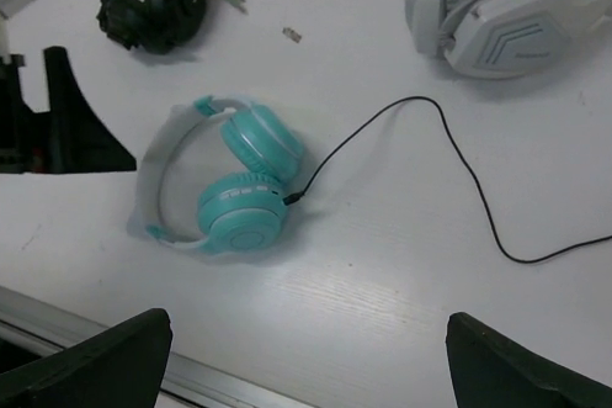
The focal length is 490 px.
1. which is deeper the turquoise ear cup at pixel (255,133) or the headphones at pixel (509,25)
It's the turquoise ear cup.
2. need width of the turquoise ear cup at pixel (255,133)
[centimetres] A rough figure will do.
About 5 cm across.
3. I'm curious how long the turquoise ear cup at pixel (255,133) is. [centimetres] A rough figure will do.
8 cm, roughly.
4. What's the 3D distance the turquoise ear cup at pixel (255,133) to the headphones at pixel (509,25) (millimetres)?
234 mm or so.
